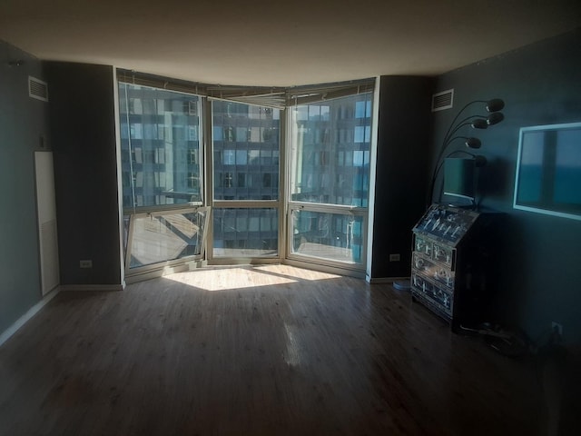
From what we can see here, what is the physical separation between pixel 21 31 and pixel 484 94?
13.0 feet

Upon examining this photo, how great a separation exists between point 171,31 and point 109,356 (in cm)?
250

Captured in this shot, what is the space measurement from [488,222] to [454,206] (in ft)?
1.54

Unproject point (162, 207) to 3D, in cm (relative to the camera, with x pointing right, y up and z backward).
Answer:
(-161, 13, -510)

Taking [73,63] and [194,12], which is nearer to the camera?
[194,12]

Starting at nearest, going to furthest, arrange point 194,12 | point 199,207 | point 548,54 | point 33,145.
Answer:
point 194,12 < point 548,54 < point 33,145 < point 199,207

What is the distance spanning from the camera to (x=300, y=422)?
2359 millimetres

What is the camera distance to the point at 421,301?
166 inches

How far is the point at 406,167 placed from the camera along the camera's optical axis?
16.1 feet

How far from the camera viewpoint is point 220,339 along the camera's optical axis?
3438 millimetres

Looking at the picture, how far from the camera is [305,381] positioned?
2801 mm

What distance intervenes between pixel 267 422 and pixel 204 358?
92 cm

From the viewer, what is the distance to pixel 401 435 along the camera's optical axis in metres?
2.25

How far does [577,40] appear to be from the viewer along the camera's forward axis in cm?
287

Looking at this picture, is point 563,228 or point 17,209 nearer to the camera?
point 563,228

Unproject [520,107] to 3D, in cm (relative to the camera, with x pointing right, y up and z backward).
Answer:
(192, 92, -339)

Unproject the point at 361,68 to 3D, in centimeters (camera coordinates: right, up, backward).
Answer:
(75, 158, -431)

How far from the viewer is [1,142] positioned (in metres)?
3.31

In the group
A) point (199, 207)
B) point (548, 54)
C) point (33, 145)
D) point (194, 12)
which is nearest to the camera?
point (194, 12)

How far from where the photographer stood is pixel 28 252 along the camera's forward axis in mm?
3764

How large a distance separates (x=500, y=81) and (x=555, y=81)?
0.63 metres

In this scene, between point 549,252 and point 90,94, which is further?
point 90,94

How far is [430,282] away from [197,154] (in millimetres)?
3372
